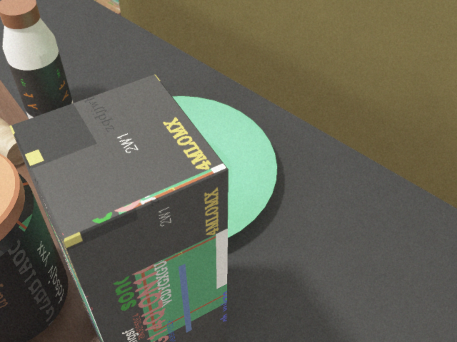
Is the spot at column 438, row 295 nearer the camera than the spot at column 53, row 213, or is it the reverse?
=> the spot at column 53, row 213
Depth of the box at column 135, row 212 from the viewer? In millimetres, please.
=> roughly 229 millimetres
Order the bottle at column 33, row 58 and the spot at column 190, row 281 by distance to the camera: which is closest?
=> the spot at column 190, row 281
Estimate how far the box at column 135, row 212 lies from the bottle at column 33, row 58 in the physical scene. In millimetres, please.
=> roughly 283 millimetres
